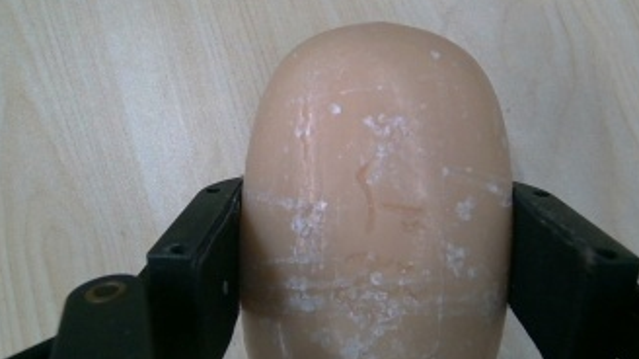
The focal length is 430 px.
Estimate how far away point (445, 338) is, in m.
0.073
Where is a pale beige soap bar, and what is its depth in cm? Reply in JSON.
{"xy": [378, 186], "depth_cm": 7.3}
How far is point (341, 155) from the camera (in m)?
0.074
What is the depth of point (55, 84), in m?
0.151
